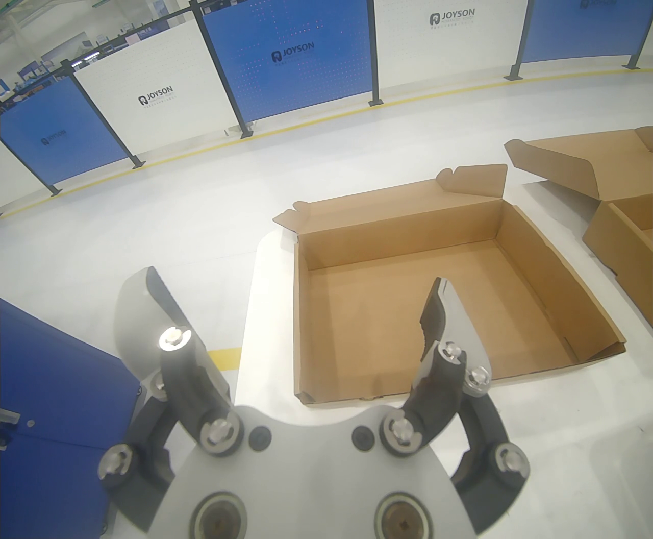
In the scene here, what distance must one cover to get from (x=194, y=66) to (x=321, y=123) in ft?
4.742

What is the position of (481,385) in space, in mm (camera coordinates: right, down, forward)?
(54, 38, 78)

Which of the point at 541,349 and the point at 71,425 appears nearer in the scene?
the point at 541,349

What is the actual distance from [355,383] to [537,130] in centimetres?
256.6

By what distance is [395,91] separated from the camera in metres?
2.684

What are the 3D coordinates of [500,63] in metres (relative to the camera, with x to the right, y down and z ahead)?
(1.969, -2.216, 2.399)

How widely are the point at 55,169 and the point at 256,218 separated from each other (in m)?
3.724

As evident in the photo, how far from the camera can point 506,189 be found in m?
0.453

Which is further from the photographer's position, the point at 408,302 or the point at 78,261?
the point at 78,261

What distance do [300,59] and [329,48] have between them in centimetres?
30.7

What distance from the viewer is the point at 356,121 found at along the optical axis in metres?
2.550

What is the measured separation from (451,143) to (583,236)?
1.957 metres

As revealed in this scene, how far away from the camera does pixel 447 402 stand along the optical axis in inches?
2.72

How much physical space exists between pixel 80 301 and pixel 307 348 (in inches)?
88.17

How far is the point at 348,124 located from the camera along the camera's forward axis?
2545mm

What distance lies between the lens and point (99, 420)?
0.903 meters

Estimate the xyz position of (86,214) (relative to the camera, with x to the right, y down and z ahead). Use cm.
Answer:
(-261.8, -62.6, 263.4)

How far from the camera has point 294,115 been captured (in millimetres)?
2922

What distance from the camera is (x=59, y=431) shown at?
0.757 m

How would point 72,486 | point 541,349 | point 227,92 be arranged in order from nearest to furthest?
point 541,349 → point 72,486 → point 227,92

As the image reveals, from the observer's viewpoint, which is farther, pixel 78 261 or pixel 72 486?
pixel 78 261

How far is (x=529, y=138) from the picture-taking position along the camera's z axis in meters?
1.745

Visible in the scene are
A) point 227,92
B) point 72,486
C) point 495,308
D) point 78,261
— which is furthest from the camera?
point 227,92
